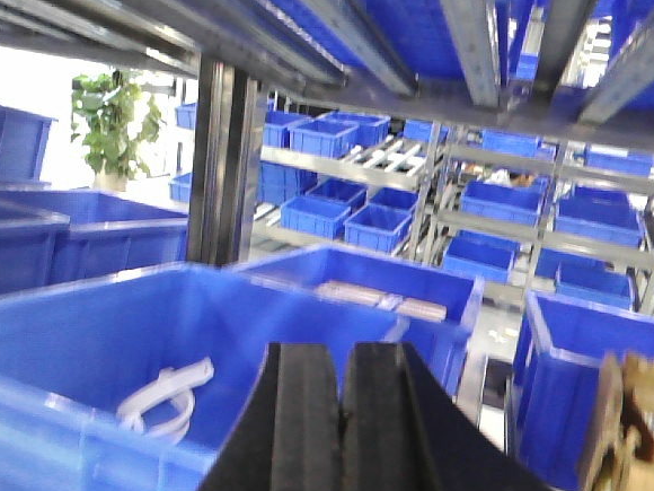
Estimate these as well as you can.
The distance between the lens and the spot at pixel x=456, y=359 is 711 mm.
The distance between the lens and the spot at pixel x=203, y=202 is 1043 mm.
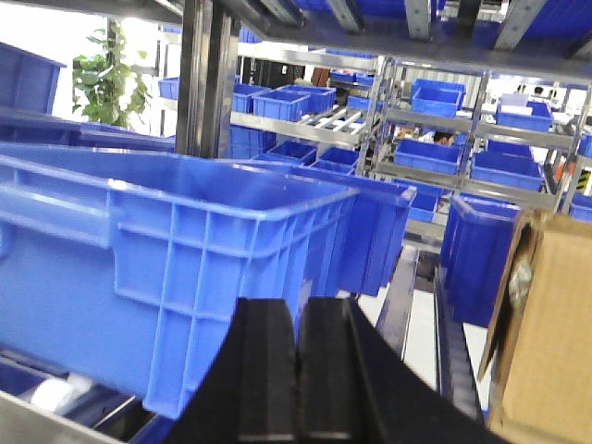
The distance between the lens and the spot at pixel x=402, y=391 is 78 mm.
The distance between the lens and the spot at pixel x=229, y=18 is 990 mm.
